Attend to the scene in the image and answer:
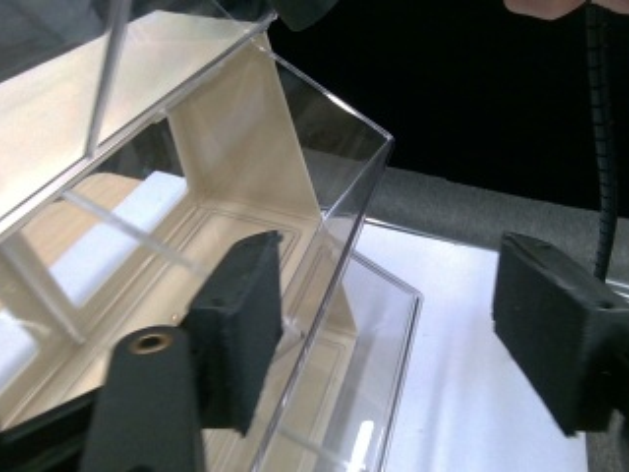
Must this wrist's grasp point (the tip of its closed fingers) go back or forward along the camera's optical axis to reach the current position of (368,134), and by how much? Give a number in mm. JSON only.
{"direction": "forward", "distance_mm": 123}

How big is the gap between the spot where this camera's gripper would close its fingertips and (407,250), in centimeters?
34.3

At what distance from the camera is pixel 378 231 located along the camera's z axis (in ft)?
1.537

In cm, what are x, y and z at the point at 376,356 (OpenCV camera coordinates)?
(5.3, 10.3, 36.1)

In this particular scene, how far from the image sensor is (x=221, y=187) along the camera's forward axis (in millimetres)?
313

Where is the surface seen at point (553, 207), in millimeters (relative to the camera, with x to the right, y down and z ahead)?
(801, -96, 1362)

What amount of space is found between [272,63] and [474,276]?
11.44 inches

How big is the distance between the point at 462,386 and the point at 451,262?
0.135 metres

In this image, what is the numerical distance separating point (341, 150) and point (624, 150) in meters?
1.132

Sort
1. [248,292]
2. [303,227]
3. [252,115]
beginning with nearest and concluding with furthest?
[248,292] → [252,115] → [303,227]

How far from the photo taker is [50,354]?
0.727 ft

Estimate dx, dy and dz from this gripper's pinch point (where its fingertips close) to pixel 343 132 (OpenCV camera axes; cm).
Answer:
(-0.3, -6.7, 13.2)

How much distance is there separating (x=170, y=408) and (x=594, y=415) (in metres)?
0.073

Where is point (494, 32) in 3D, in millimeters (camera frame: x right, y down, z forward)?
(417, -472, 951)

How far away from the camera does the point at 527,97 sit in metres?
1.029

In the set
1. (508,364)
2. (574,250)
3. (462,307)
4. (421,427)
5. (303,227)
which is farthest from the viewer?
(574,250)

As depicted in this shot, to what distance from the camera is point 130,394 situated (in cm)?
5.8

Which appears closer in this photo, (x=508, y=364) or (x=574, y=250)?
(x=508, y=364)

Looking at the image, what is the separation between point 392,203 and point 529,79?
553 millimetres

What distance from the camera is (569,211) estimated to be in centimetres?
134.6

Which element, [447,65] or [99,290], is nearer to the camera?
[99,290]

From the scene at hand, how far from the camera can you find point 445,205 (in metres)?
1.382

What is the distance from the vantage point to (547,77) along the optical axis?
0.978m

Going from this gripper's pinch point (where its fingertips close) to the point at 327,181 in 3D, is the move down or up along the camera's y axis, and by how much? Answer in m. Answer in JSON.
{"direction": "up", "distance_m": 0.042}

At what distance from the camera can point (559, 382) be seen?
0.078m

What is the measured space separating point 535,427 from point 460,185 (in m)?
1.229

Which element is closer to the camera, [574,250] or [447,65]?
[447,65]
